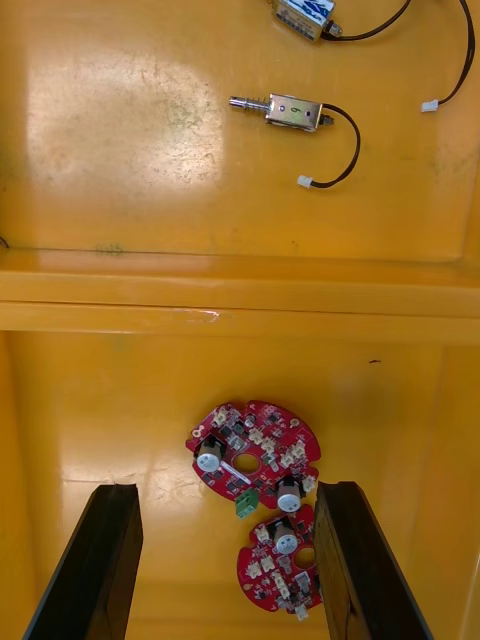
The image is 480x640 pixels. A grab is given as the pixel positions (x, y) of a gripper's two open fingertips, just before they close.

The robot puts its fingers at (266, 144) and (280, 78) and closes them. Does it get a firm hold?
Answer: Yes

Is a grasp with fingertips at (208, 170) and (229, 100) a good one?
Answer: No

